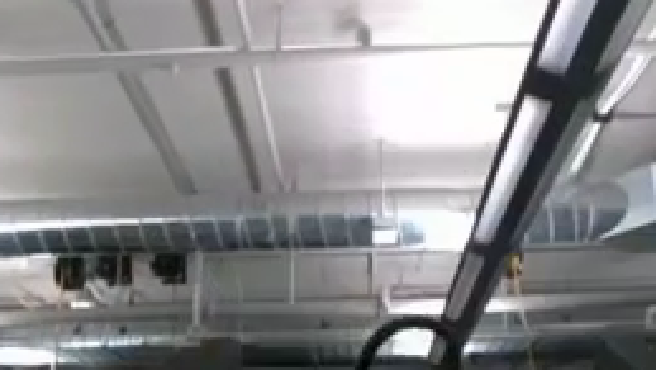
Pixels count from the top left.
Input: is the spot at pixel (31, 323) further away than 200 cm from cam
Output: yes
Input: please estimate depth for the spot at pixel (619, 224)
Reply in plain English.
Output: Maybe 437 cm.
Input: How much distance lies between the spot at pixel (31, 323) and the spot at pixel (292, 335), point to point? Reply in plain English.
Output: Straight line: 164 cm.
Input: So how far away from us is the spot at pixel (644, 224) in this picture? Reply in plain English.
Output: It's roughly 429 cm from the lens.
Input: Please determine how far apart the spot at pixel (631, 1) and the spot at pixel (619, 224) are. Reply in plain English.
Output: The distance is about 288 cm.
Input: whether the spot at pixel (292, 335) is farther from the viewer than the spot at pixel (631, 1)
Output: yes
